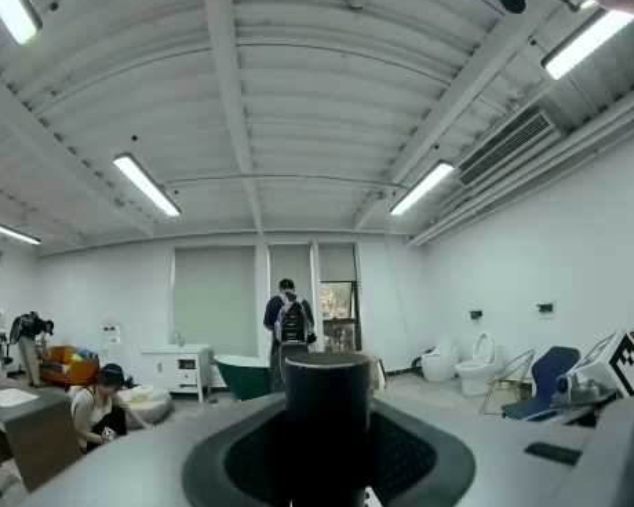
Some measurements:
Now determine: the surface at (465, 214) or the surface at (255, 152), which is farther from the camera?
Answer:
surface at (465, 214)
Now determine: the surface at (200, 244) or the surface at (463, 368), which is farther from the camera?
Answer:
surface at (200, 244)
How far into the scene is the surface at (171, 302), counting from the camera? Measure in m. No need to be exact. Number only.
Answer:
3.0
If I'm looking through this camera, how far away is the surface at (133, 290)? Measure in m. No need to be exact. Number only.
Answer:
2.8
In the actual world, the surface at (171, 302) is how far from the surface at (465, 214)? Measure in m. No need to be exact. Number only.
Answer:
4.7
